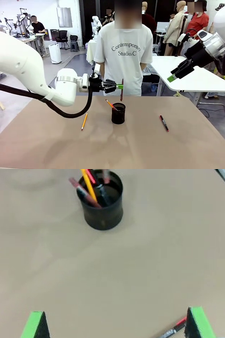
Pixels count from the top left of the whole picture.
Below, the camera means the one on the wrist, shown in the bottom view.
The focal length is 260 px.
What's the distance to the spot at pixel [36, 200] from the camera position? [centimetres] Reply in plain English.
Measured from the camera, the spot at pixel [36, 200] is 55.6 cm away.
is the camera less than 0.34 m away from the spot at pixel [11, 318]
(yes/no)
No.
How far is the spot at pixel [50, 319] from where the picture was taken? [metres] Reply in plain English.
The spot at pixel [50, 319] has a depth from the camera of 0.478 m.
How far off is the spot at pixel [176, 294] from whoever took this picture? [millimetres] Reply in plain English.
The range from the camera to the spot at pixel [176, 294] is 483 mm.
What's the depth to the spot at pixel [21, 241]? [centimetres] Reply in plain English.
The z-distance from the camera to the spot at pixel [21, 241] is 52.8 cm.
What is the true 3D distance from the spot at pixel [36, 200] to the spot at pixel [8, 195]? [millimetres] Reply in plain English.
The direct distance between the spot at pixel [36, 200] and the spot at pixel [8, 195] works out to 77 mm.
